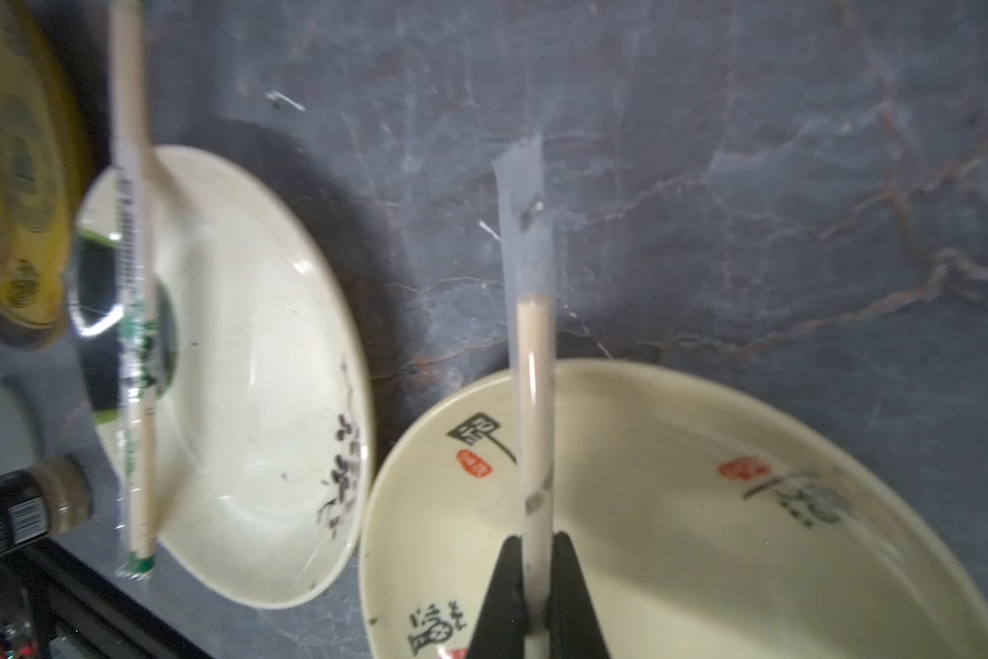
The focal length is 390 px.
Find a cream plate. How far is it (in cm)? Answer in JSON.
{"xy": [263, 409], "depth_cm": 14.5}
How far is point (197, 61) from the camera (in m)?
0.133
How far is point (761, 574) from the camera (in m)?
0.090
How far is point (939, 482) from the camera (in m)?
0.079
